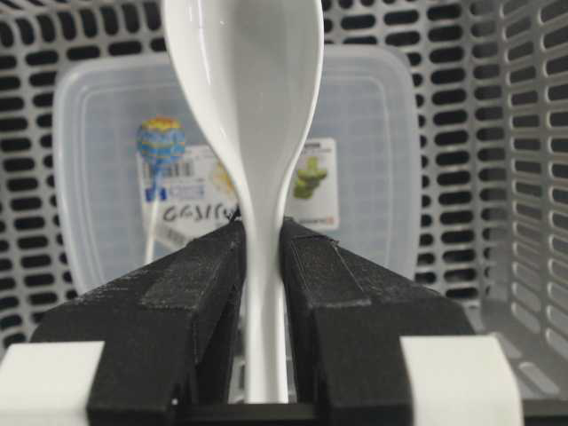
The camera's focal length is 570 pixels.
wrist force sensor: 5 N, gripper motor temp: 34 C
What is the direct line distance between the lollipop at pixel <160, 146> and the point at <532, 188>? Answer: 0.24 m.
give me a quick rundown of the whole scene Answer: The view looks down into a grey plastic basket with slotted sides, with a translucent container lying in it. A lollipop and a printed label are visible at the container. Black gripper fingers in the foreground are closed around a long, glossy white item that partly blocks the view.
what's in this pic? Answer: A black gripper holds a smooth white spoon-like item above a grey perforated basket with a clear plastic container in it.
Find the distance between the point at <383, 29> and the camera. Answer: 0.39 m.
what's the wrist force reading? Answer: Wrist force reads 5 N.
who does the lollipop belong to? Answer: Can't tell from the photo who owns it.
